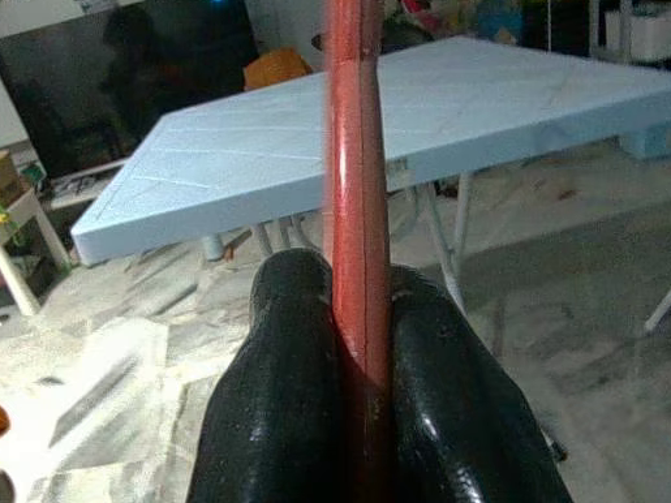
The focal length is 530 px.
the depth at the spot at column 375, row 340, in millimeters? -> 71 mm
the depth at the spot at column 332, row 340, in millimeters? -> 70 mm
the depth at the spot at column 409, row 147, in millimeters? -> 619 mm
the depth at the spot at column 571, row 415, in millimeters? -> 1119 mm
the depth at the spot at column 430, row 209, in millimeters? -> 1094 mm
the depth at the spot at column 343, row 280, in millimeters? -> 75 mm
